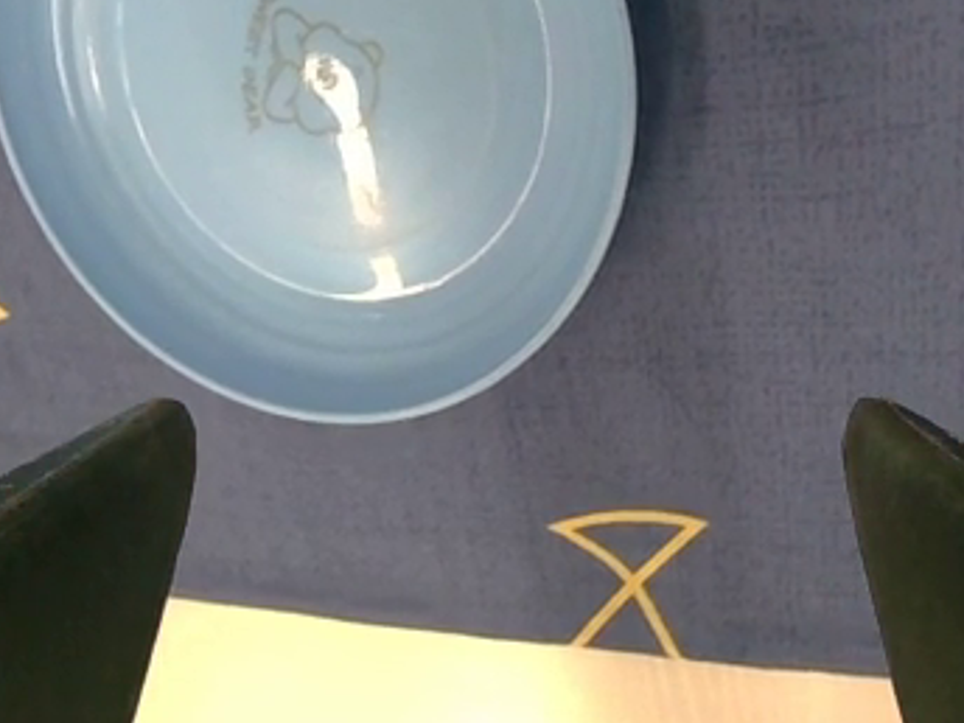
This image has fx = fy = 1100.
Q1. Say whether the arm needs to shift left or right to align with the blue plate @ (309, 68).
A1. left

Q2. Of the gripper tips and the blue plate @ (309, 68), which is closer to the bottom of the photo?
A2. the gripper tips

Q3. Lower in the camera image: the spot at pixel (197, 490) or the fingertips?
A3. the spot at pixel (197, 490)

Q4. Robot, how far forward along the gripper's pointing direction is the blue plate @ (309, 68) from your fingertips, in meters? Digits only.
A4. 0.167

